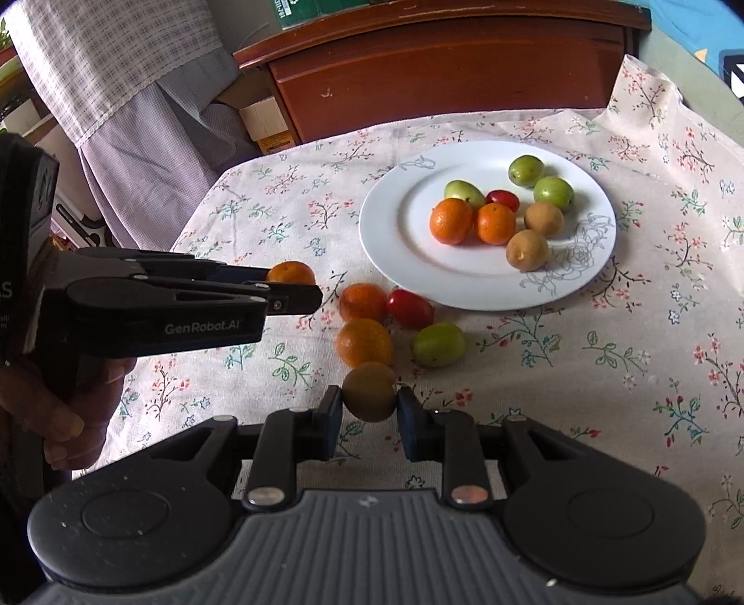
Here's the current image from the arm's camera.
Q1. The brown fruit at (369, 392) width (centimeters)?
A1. 2.2 cm

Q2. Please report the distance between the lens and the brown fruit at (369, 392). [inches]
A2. 5.4 in

